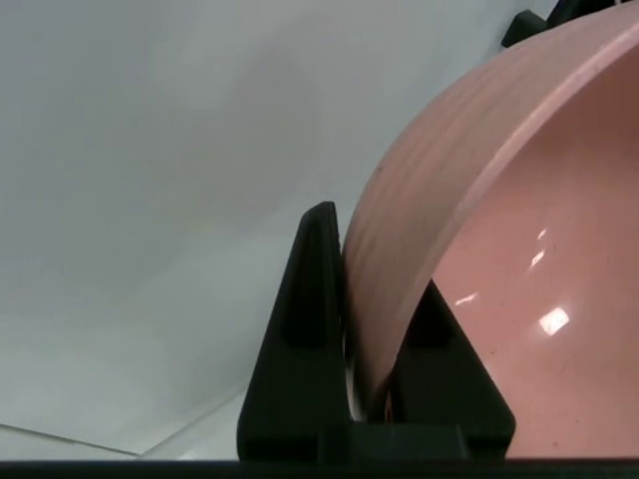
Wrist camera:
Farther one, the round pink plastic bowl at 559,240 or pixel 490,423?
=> round pink plastic bowl at 559,240
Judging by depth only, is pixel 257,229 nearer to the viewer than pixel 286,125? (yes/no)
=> no
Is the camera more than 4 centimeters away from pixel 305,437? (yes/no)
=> yes
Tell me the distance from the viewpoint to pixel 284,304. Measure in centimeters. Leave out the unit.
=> 8.3
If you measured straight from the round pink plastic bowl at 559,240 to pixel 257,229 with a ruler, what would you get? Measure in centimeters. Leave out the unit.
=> 13.5
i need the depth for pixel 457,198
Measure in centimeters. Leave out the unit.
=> 6.8
